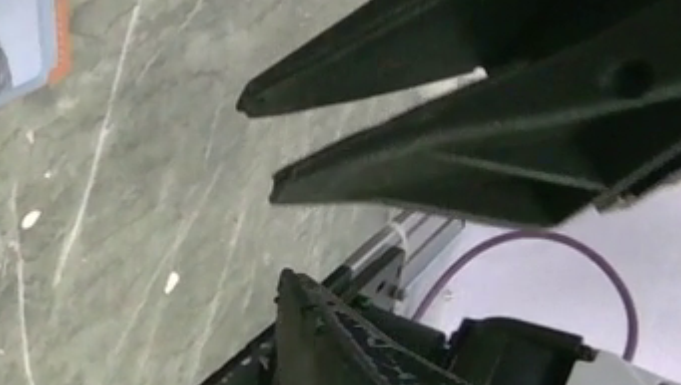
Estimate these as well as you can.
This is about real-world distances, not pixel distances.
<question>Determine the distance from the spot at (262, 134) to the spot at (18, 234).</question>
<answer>The segment joining the spot at (262, 134) and the spot at (18, 234) has a length of 16.1 cm.</answer>
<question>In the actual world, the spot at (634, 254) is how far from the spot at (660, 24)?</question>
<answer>Going straight from the spot at (634, 254) to the spot at (660, 24) covers 63.2 cm.</answer>
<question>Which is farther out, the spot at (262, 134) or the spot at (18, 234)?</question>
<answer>Between the spot at (262, 134) and the spot at (18, 234), the more distant from the lens is the spot at (262, 134).</answer>
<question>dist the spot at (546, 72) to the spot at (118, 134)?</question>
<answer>In the real scene, the spot at (546, 72) and the spot at (118, 134) are separated by 15.9 cm, point to point.</answer>
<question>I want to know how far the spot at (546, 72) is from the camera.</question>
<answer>The camera is separated from the spot at (546, 72) by 19.4 cm.</answer>
